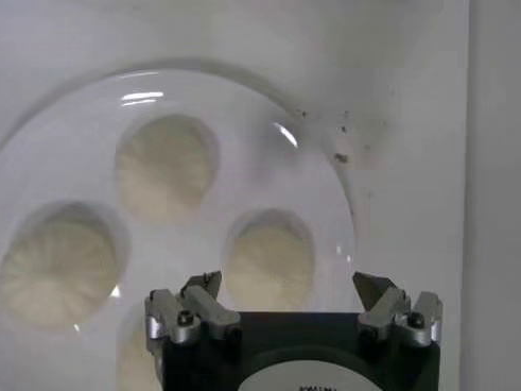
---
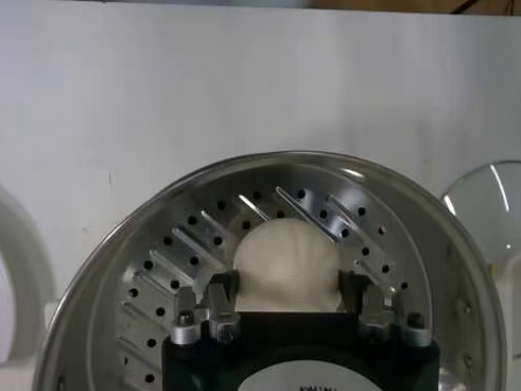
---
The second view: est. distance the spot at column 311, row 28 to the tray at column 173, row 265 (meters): 0.323
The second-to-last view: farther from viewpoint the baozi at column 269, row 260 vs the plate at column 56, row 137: baozi
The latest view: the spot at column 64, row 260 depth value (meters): 0.388
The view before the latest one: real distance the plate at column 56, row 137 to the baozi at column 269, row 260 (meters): 0.208
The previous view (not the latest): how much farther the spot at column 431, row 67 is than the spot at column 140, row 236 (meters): 0.066
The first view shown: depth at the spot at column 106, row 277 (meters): 0.300
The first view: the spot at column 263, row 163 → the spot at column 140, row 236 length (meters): 0.128
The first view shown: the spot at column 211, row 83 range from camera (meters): 0.307
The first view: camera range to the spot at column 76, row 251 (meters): 0.295
